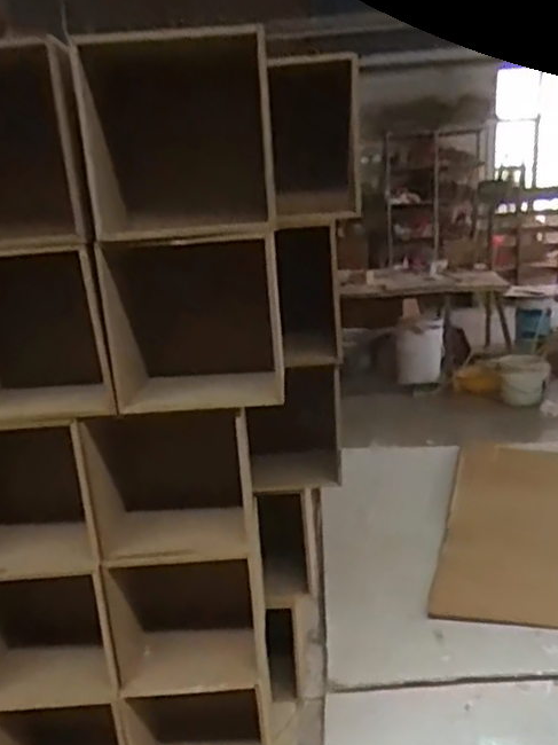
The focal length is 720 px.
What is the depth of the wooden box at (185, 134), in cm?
47.4
